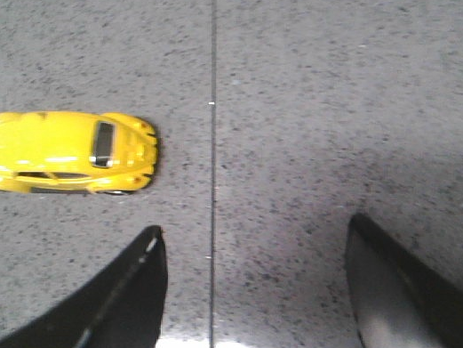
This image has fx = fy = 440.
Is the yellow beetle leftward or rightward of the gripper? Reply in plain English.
Pretty sure it's left.
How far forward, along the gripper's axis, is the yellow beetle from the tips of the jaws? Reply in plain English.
The yellow beetle is 11.9 centimeters ahead.
